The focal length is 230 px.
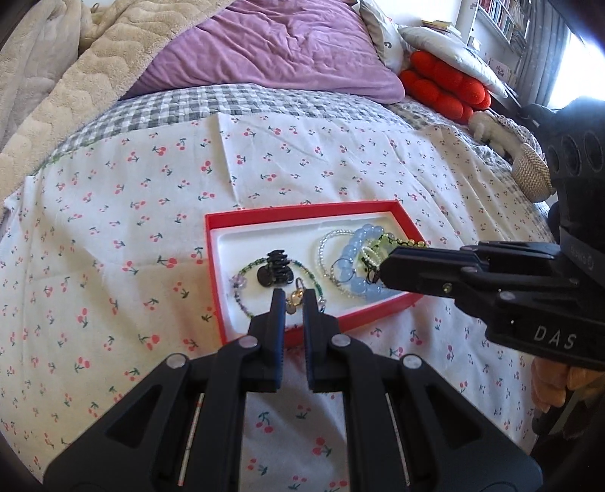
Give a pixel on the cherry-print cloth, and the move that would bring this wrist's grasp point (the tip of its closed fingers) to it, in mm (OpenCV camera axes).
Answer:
[113, 235], offset (-170, -38, 42)

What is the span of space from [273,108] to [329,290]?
0.988 ft

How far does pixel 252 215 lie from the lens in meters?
0.17

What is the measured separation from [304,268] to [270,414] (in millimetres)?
110

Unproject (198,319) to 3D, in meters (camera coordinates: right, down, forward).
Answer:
(-0.072, 0.062, 0.160)

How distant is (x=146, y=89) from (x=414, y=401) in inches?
22.75

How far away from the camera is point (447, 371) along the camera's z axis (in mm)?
153

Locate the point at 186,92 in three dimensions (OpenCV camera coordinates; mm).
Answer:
(-190, -263, 326)

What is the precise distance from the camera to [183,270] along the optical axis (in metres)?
0.18

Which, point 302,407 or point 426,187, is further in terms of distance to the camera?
point 426,187

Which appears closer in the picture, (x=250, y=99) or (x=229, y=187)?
(x=229, y=187)

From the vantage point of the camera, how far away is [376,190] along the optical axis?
0.28m

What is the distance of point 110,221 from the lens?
0.18 m

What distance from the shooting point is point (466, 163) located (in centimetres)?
38.1

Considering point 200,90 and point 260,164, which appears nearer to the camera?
point 260,164

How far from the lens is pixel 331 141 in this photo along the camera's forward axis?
1.058 ft

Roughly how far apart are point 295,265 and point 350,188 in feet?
0.50

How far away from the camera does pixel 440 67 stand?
0.53 metres
